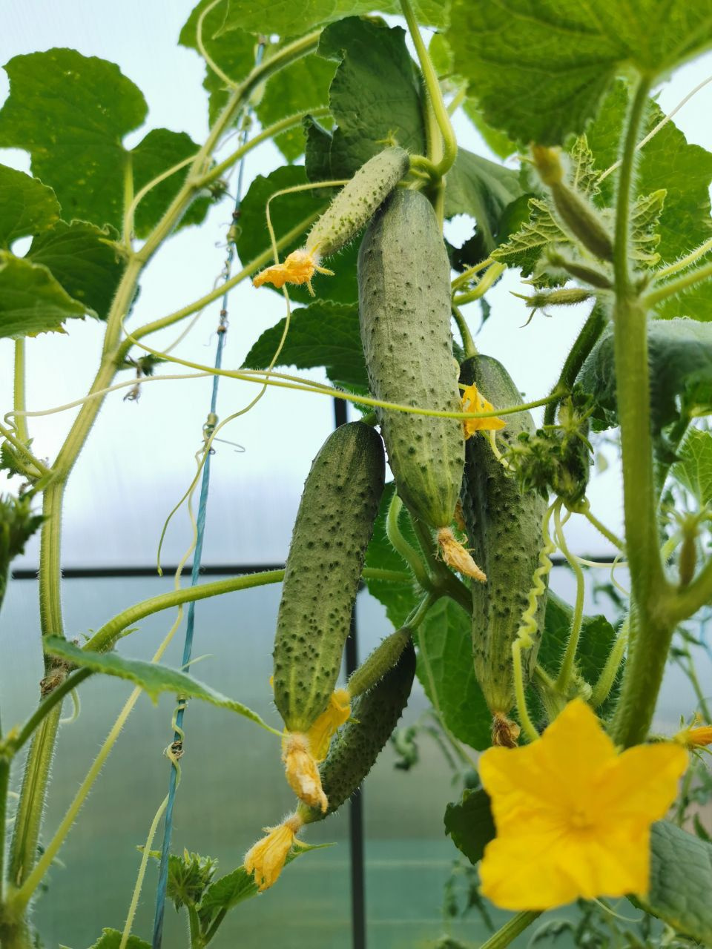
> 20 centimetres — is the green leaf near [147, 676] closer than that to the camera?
No.
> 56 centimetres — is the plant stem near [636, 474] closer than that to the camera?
Yes.
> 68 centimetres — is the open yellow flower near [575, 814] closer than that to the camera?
Yes.
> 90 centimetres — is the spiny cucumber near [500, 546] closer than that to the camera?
Yes.
